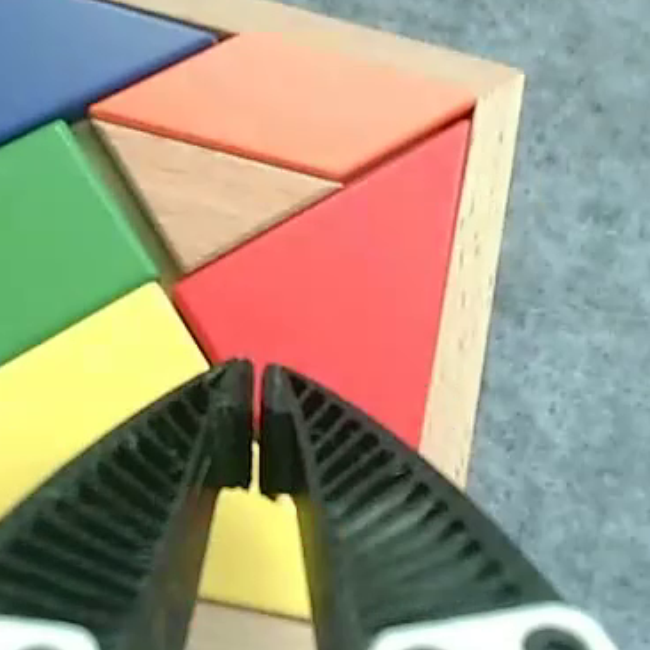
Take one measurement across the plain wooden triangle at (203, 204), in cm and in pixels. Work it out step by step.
Actual span ~ 2.4 cm
Opposite edges: (186, 270), (218, 151)
Span in pixels = sqrt((218 - 186)**2 + (270 - 151)**2) = 123 px
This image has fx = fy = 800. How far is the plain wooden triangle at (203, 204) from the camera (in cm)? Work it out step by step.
Depth = focal length * actual span / span in pixels = 800 * 2.4 / 123 = 15.6 cm
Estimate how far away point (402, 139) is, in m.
0.159
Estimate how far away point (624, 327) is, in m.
0.166
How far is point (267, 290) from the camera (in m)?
0.146
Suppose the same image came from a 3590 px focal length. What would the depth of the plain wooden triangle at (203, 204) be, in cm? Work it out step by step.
Depth = focal length * actual span / span in pixels = 3590 * 2.4 / 123 = 70.0 cm
